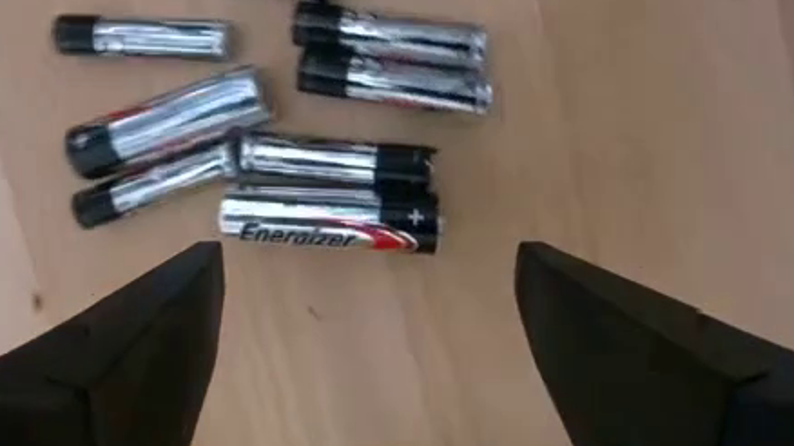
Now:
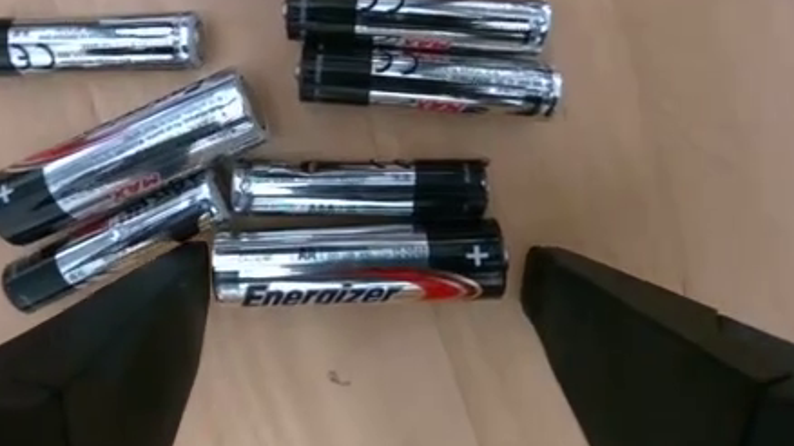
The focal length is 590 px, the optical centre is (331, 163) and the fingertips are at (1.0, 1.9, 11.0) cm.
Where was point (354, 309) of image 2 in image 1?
[325, 252]
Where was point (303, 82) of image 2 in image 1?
[299, 77]
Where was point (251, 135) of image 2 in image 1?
[259, 114]
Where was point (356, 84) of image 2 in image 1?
[337, 82]
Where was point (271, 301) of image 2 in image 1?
[260, 237]
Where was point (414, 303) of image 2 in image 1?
[367, 251]
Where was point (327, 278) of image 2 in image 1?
[303, 223]
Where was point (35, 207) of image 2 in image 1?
[101, 153]
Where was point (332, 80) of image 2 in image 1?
[320, 78]
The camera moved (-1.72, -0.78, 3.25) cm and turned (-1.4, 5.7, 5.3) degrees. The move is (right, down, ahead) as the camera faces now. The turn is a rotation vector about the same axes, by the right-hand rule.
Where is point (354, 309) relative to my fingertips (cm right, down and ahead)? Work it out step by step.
In image 1: (325, 252)
Lens distortion: small
Without the rotation = (325, 252) rotated by (1.4, -5.7, -5.3) degrees = (274, 241)
Parallax in x = 274 − 354 = -80 px
Pixels from centre = 274 − 331 = -57 px
Depth = (focal length × move right − pixels from centre × move ahead) / parallax = (590 × (-1.72) − (-57) × 3.25) / (-80) = (-1014.8 − (-185.25)) / (-80) = -829.55 / (-80) = 10.4 cm
Right of the camera = (x − centre x) × depth / focal length = (354 − 331) × 10.4 / 590 = 0.4 cm
Down from the camera = (y − centre y) × depth / focal length = (309 − 163) × 10.4 / 590 = 2.6 cm
From the fingertips = (right, down, depth) − fingertips = (0.4, 2.6, 10.4) − (1.0, 1.9, 11.0) = (-0.6, 0.7, -0.6) cm
Between the fingers? yes
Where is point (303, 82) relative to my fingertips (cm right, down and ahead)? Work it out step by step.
In image 1: (299, 77)
Lens distortion: small
Without the rotation = (299, 77) rotated by (1.4, -5.7, -5.3) degrees = (231, 67)
Parallax in x = 231 − 303 = -72 px
Pixels from centre = 231 − 331 = -100 px
Depth = (focal length × move right − pixels from centre × move ahead) / parallax = (590 × (-1.72) − (-100) × 3.25) / (-72) = (-1014.8 − (-325)) / (-72) = -689.8 / (-72) = 9.6 cm
Right of the camera = (x − centre x) × depth / focal length = (303 − 331) × 9.6 / 590 = -0.5 cm
Down from the camera = (y − centre y) × depth / focal length = (82 − 163) × 9.6 / 590 = -1.3 cm
From the fingertips = (right, down, depth) − fingertips = (-0.5, -1.3, 9.6) − (1.0, 1.9, 11.0) = (-1.5, -3.2, -1.4) cm
Between the fingers? no
